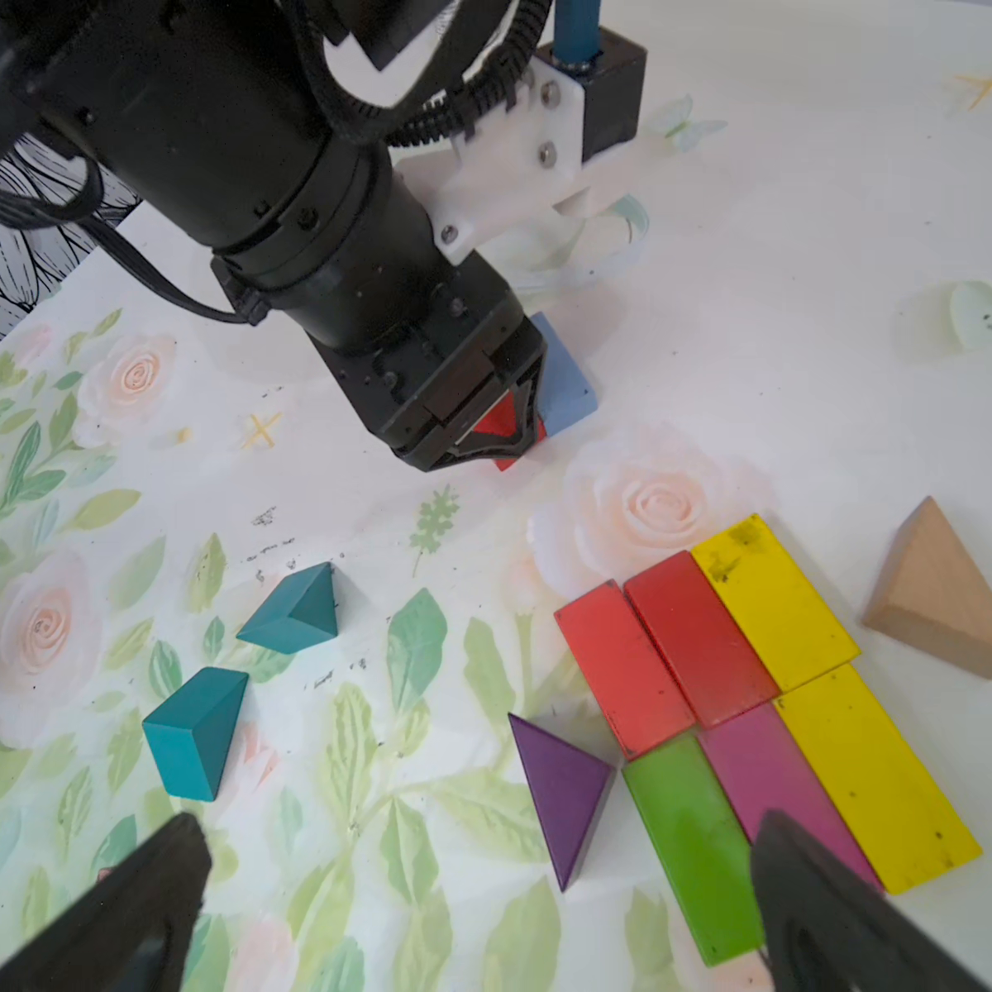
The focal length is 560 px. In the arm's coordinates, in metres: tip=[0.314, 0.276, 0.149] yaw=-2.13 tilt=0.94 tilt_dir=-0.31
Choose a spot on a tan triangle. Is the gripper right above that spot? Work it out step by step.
Tan triangle: pixel (943, 596)
Spot straight below the gripper: (580, 816)
Error right in the picture: about 0.122 m
Error up in the picture: about 0.063 m
Picture right, in the arm's axes = (cos(yaw), sin(yaw)) = (cos(-2.13), sin(-2.13)) = (-0.531, -0.848)
Picture up, in the arm's axes = (-sin(yaw), cos(yaw)) = (0.848, -0.531)
Move = error right * picture right + error up * picture up = 0.122 * (-0.531, -0.848) + 0.063 * (0.848, -0.531) = (-0.011, -0.137) m
Target = tip + move = (0.314, 0.276) + (-0.011, -0.137) = (0.303, 0.139) m
Length of the move = sqrt((-0.011)^2 + (-0.137)^2) = 0.137 m
Lined up (within 0.02 m)? 0.137 >= 0.02, so no
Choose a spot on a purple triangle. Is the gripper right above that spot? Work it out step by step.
Purple triangle: pixel (561, 791)
Spot straight below the gripper: (580, 816)
Error right in the picture: about -0.006 m
Error up in the picture: about 0.007 m
Picture right, in the arm's axes = (cos(yaw), sin(yaw)) = (cos(-2.13), sin(-2.13)) = (-0.531, -0.848)
Picture up, in the arm's axes = (-sin(yaw), cos(yaw)) = (0.848, -0.531)
Move = error right * picture right + error up * picture up = -0.006 * (-0.531, -0.848) + 0.007 * (0.848, -0.531) = (0.009, 0.001) m
Target = tip + move = (0.314, 0.276) + (0.009, 0.001) = (0.323, 0.277) m
Length of the move = sqrt(0.009^2 + 0.001^2) = 0.009 m
Lined up (within 0.02 m)? 0.009 < 0.02, so yes
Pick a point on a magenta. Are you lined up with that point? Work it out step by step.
Magenta: pixel (772, 772)
Spot straight below the gripper: (580, 816)
Error right in the picture: about 0.065 m
Error up in the picture: about 0.013 m
Picture right, in the arm's axes = (cos(yaw), sin(yaw)) = (cos(-2.13), sin(-2.13)) = (-0.531, -0.848)
Picture up, in the arm's axes = (-sin(yaw), cos(yaw)) = (0.848, -0.531)
Move = error right * picture right + error up * picture up = 0.065 * (-0.531, -0.848) + 0.013 * (0.848, -0.531) = (-0.023, -0.062) m
Target = tip + move = (0.314, 0.276) + (-0.023, -0.062) = (0.291, 0.214) m
Length of the move = sqrt((-0.023)^2 + (-0.062)^2) = 0.066 m
Lined up (within 0.02 m)? 0.066 >= 0.02, so no
